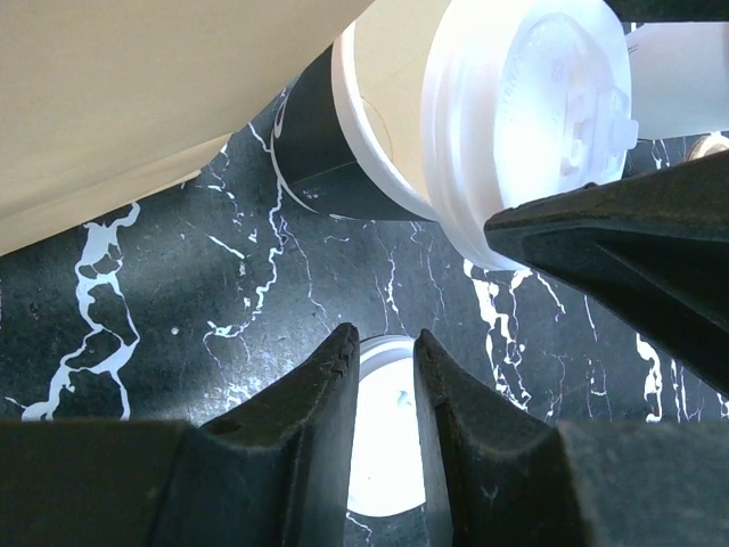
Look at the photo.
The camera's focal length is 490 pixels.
Distance from the spot at (512, 519) to the spot at (673, 96) in cm?
29.0
Need depth of the spot at (680, 105) from the camera. (Unit: cm)
26.1
Determine the distance from the spot at (91, 337) to the spot at (537, 210). (Unit: cm)
17.3
